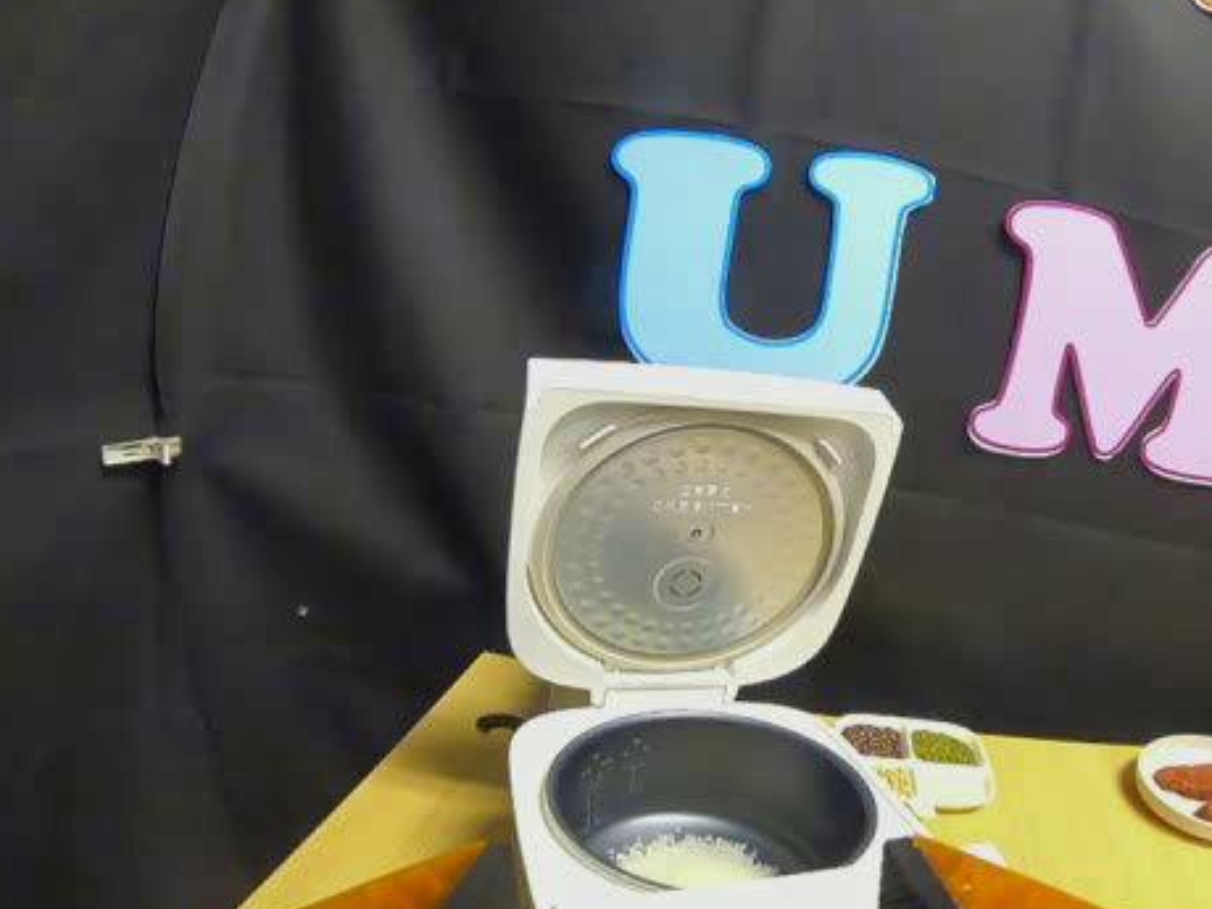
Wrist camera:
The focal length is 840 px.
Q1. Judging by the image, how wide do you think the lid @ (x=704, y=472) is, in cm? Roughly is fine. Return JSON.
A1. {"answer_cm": 23}

